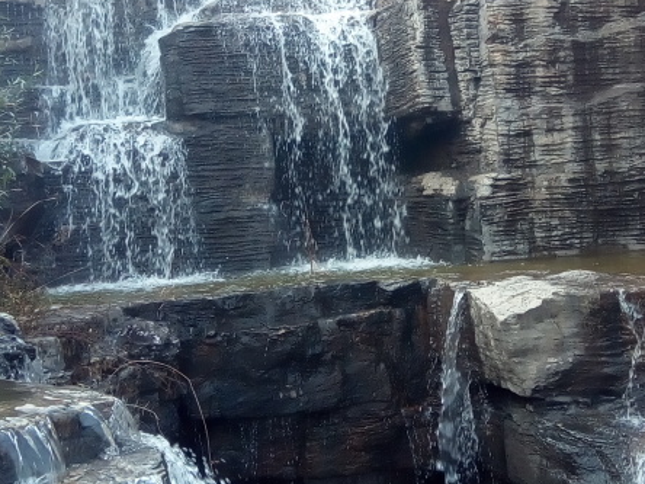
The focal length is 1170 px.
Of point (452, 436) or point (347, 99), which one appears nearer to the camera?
point (452, 436)

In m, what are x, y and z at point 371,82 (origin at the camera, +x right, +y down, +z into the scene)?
(0.34, -1.11, 8.05)

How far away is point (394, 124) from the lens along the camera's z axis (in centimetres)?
798

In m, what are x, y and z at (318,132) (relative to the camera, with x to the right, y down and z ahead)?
(-0.02, -0.75, 7.98)

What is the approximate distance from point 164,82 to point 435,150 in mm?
1890

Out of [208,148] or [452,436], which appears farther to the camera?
[208,148]

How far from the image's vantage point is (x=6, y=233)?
287 inches

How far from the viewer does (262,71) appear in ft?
25.9

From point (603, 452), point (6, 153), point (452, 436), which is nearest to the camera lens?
point (603, 452)

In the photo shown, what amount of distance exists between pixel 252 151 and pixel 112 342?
7.40ft

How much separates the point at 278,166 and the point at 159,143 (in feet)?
2.66

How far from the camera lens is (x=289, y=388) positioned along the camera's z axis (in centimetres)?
615

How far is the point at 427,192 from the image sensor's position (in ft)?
25.4

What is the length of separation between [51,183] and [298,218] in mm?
1646

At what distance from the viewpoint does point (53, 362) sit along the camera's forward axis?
5545 mm

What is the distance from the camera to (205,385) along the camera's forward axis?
19.9ft

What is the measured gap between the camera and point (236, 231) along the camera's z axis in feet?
25.1

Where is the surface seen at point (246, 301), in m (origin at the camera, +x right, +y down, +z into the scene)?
(-0.40, 0.31, 6.15)

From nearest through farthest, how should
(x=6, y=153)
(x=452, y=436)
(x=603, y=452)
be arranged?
(x=603, y=452) → (x=452, y=436) → (x=6, y=153)

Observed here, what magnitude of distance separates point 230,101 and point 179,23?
2.52 feet

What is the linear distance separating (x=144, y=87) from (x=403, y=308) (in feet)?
10.4

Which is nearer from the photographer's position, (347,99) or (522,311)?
(522,311)

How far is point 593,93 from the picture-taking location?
24.7ft
